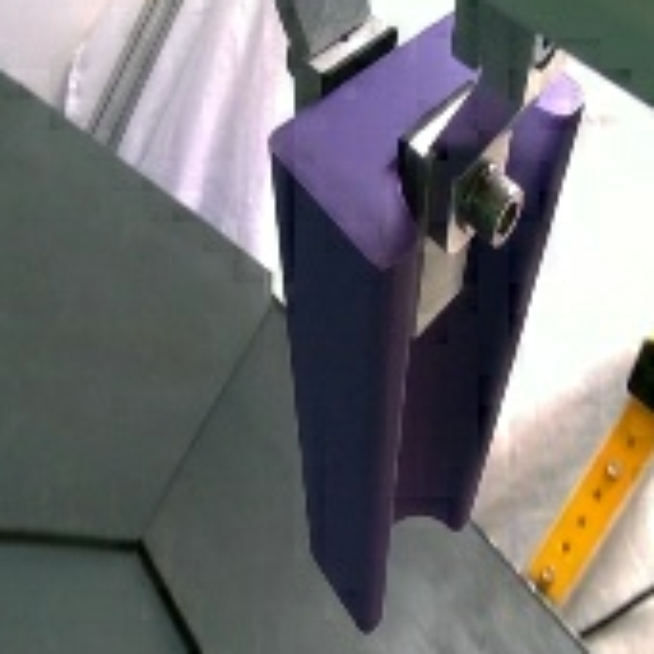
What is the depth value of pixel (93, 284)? ~41.0 cm
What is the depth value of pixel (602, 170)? ~56.0 cm
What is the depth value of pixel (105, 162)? ~43.1 cm
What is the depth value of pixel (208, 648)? ~37.3 cm
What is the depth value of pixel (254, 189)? ~76.2 cm
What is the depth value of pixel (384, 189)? ~12.4 cm
